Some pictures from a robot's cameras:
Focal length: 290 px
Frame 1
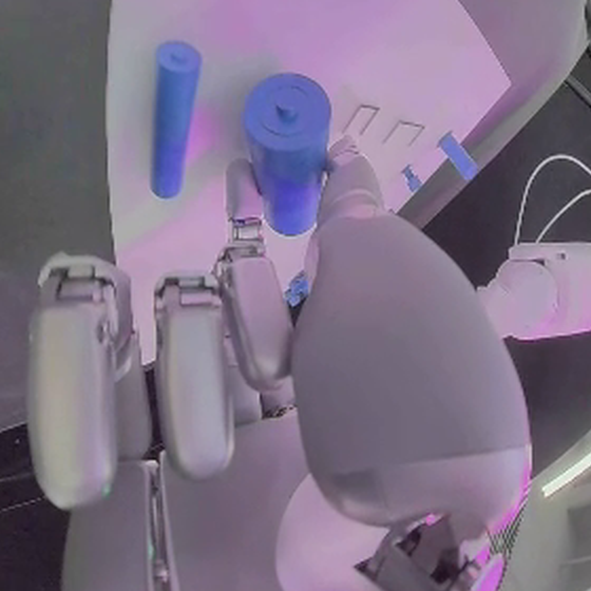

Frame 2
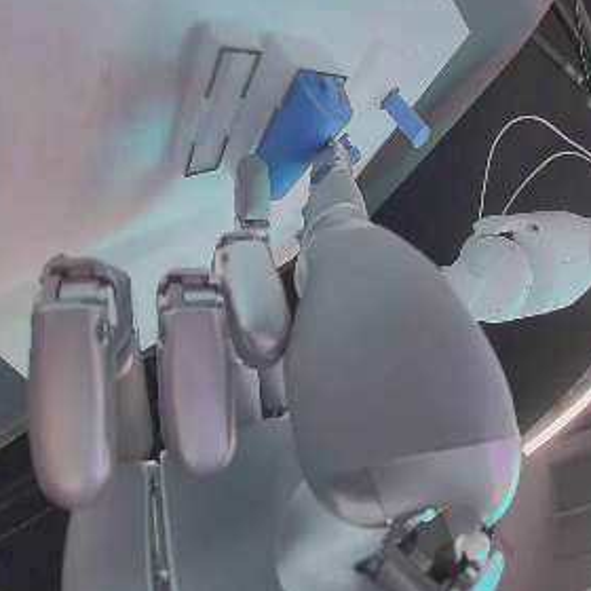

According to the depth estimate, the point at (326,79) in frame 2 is 10.6 centimetres from the camera.
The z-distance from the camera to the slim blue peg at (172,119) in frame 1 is 7.7 centimetres.
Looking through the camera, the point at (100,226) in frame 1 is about 11.9 centimetres away.
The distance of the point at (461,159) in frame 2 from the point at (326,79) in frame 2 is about 63.9 centimetres.
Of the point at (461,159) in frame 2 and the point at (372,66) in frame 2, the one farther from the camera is the point at (461,159) in frame 2.
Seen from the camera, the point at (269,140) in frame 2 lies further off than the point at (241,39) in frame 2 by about 3.9 centimetres.
